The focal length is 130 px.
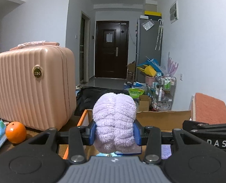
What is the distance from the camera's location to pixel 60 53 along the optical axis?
0.287 metres

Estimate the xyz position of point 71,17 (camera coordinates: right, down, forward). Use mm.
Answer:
(-918, -1623, 2365)

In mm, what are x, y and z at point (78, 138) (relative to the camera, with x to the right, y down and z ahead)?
(-25, 34, 85)

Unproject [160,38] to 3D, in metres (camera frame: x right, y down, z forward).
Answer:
(1.050, -1.183, 2.529)

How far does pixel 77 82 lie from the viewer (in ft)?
10.624

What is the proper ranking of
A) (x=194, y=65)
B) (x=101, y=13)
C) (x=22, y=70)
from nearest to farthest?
(x=22, y=70) < (x=194, y=65) < (x=101, y=13)

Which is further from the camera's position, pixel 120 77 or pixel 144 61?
pixel 120 77

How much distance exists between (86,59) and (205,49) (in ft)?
11.101

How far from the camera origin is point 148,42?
2.602m

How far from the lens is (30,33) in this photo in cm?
230.1

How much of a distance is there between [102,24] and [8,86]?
4614 millimetres

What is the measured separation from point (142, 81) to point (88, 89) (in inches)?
74.32

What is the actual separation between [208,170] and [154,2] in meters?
3.852

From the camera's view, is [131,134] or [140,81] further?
[140,81]

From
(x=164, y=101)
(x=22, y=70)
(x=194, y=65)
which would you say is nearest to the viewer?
(x=22, y=70)

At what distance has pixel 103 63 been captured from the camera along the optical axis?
4.652 meters

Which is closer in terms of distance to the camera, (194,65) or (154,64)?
(194,65)

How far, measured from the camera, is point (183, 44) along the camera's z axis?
1.455 meters

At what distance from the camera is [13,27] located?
228.4 centimetres

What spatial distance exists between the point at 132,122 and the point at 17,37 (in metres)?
3.593

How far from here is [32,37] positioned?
2.332 m

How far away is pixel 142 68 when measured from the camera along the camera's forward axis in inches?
102.35

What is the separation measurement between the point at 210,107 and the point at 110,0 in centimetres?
439.3
